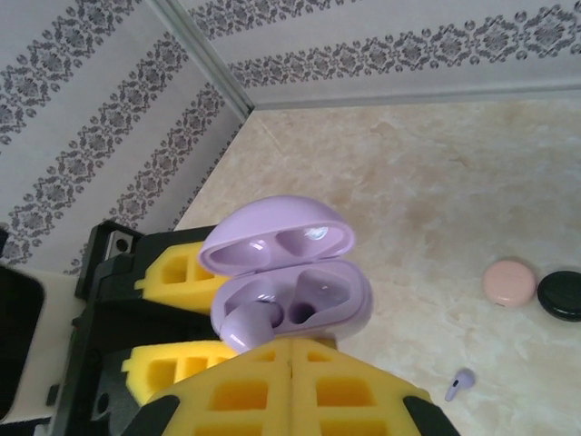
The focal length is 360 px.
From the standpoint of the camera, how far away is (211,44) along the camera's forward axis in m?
0.780

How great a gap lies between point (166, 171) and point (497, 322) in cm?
68.6

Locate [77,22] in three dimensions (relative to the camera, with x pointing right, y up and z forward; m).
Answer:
(-0.373, 0.349, 0.617)

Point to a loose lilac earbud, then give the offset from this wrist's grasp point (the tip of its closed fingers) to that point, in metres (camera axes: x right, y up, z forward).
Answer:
(460, 383), offset (0.167, -0.125, 0.256)

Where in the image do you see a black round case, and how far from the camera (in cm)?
[561, 295], 33.4 cm

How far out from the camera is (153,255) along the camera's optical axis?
13.1 cm

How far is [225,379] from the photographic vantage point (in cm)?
7.1

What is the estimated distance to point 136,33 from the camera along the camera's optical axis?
2.275ft

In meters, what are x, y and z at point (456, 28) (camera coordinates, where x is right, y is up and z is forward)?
(0.232, 0.271, 0.495)

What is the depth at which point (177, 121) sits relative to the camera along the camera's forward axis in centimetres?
79.2

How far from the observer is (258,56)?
743mm

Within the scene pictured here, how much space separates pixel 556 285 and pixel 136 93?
2.463 ft

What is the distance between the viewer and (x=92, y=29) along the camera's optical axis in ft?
2.086

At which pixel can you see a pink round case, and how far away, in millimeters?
[508,282], 364 millimeters

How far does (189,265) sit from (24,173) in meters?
0.636

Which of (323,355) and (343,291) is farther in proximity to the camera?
(343,291)

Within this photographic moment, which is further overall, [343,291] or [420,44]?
[420,44]

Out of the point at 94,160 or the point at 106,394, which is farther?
the point at 94,160

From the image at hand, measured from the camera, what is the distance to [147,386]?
108 millimetres

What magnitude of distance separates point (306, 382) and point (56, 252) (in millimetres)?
731
